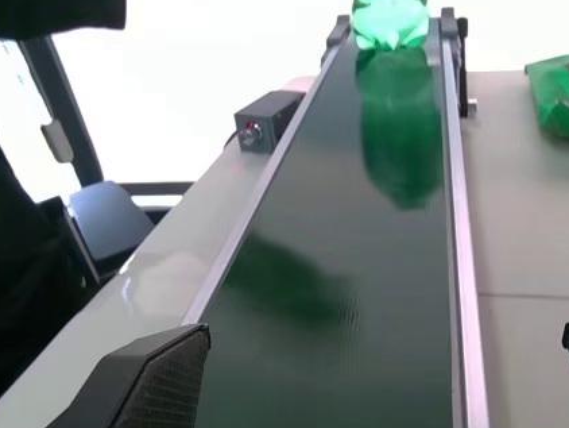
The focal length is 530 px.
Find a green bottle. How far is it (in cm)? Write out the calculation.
Pixel: (390, 14)
Endpoints: (353, 7), (424, 5)
Size in pixels = sqrt((424 - 353)**2 + (7 - 5)**2) = 71 px
True size ~ 5.8 cm
Depth = focal length * true size / size in pixels = 530 * 5.8 / 71 = 43.3 cm
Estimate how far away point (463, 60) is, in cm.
44.6
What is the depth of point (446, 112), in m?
0.296
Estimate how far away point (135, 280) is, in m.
0.332
